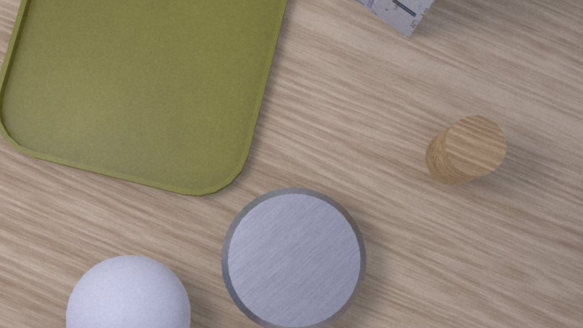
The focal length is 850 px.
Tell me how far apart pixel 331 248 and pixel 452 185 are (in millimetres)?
96

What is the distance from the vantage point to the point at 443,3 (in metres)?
0.549

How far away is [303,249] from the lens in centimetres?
49.3

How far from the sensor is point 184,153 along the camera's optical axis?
0.529 meters

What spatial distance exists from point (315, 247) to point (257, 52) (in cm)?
13.2

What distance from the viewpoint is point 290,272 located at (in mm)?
491

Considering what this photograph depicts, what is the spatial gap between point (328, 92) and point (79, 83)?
0.515 feet

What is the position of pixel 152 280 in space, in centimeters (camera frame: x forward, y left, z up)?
(46.5, 7.6, -6.4)

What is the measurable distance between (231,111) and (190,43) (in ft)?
0.167

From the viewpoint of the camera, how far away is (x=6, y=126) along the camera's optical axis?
526mm

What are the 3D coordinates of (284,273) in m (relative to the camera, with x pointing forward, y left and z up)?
(0.491, 0.004, -0.063)

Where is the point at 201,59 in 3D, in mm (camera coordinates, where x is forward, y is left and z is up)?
(536, 57, 66)

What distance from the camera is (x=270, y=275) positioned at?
19.32 inches

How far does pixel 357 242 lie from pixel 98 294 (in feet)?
0.490

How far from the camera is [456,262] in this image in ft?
1.741

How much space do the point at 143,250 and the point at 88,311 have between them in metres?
0.076

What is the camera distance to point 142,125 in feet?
1.738

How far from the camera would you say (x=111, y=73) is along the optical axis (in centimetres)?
53.3
